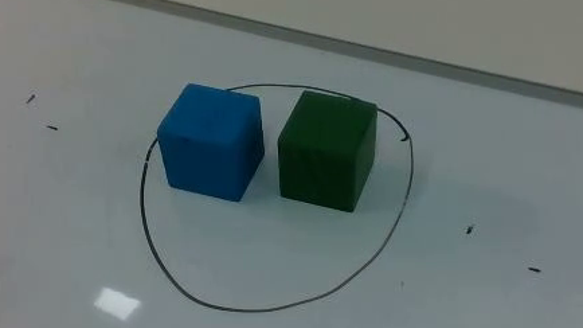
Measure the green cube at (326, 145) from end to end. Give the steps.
Actual size ≈ 6.7 cm
Endpoints: (314, 204), (337, 97)
Apparent size = √((337 - 314)² + (204 - 97)²) = 109 px
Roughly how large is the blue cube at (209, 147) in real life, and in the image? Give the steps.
Actual size ≈ 6.6 cm
Endpoints: (199, 193), (222, 91)
Apparent size = √((222 - 199)² + (193 - 91)²) = 105 px
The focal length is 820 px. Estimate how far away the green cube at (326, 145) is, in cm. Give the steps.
Distance = focal length · actual size / apparent size = 820 · 6.7 / 109 = 50.4 cm
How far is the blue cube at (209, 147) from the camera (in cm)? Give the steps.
Distance = focal length · actual size / apparent size = 820 · 6.6 / 105 = 51.5 cm
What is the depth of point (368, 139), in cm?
49.2
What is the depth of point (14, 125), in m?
0.582
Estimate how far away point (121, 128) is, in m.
0.576
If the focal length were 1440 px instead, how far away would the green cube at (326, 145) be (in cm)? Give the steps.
Distance = focal length · actual size / apparent size = 1440 · 6.7 / 109 = 88.5 cm
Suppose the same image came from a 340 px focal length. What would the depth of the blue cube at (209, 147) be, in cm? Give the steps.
Distance = focal length · actual size / apparent size = 340 · 6.6 / 105 = 21.4 cm
